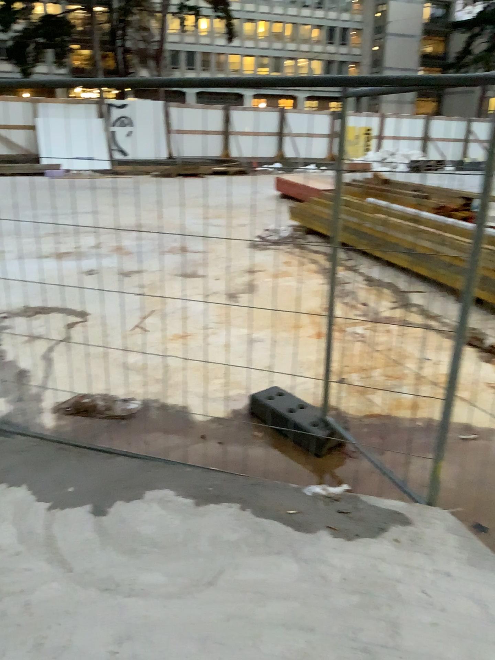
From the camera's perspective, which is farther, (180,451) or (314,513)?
(180,451)

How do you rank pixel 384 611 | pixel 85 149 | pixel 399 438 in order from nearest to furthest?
pixel 384 611
pixel 85 149
pixel 399 438

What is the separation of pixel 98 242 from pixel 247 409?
1529 millimetres

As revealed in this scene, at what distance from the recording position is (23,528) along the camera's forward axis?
2229mm

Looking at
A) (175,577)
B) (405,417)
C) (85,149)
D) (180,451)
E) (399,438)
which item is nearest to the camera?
(175,577)

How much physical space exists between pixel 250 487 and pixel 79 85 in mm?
1912

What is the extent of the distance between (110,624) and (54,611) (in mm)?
209

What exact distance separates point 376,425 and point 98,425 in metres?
1.72

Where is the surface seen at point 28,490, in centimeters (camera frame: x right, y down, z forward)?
(-99, 76, 249)

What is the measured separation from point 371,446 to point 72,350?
2267 mm

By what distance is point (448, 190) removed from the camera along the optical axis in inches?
79.0

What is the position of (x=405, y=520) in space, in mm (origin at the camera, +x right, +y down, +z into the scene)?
(653, 817, 2256)

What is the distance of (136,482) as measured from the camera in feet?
8.36

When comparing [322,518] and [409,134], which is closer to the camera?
[409,134]

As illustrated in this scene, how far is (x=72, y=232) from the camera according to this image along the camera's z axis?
2.57m

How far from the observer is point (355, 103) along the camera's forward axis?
2.63 meters

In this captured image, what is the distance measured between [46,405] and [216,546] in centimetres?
193

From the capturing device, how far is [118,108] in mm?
2320

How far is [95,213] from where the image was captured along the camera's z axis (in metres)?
2.52

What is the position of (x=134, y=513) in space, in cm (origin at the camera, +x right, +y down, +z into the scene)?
(-48, 81, 232)

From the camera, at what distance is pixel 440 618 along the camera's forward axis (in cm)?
179

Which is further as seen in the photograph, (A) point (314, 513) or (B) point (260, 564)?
(A) point (314, 513)

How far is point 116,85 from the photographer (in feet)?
7.56
